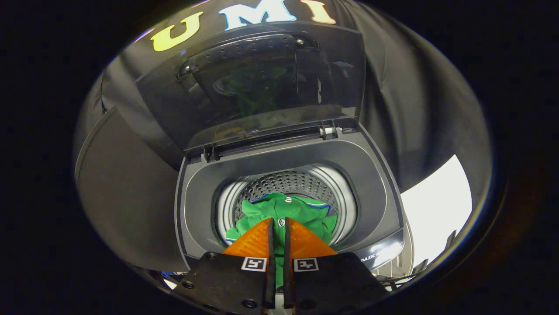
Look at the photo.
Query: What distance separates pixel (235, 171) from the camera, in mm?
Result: Close to 276 mm.
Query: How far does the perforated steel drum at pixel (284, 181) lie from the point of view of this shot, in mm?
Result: Approximately 297 mm.
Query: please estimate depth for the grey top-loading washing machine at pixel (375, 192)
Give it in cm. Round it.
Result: Approximately 19 cm.
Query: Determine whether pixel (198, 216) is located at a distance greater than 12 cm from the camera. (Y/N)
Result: Y
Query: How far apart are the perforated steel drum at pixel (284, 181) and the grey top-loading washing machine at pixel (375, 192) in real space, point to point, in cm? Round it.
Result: It comes to 18 cm.
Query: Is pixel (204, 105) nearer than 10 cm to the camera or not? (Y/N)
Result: N
